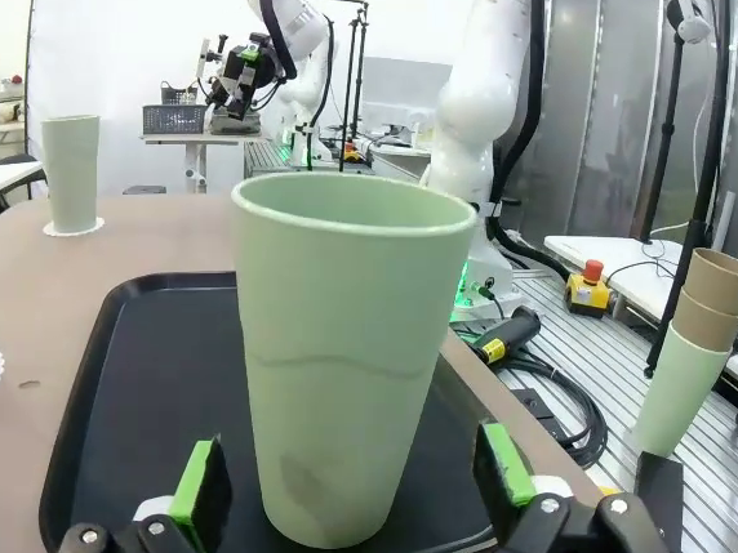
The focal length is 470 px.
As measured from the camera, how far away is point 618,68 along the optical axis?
2383 millimetres

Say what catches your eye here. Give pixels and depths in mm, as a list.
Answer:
- mint cup (346, 356): 146 mm

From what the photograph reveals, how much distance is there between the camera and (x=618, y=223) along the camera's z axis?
2527 millimetres

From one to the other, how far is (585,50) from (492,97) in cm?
264.5

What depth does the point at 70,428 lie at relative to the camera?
0.229m

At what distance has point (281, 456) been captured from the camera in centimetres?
17.2

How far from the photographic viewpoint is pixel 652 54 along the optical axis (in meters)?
2.143

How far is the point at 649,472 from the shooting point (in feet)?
1.402

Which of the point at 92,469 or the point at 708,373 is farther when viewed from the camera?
the point at 708,373

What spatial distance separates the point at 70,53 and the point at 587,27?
124.02 inches

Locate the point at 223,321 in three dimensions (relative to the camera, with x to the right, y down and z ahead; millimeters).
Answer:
(-129, 40, 403)

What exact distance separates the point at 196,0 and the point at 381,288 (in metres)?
2.804

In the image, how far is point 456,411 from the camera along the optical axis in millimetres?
314

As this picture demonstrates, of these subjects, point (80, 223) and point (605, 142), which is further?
point (605, 142)

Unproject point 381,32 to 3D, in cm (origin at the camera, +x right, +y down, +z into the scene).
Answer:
(7.8, -142.4, 248.5)

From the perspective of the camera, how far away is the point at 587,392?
0.588m

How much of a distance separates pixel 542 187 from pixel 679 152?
109.3 cm

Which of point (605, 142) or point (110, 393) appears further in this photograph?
point (605, 142)
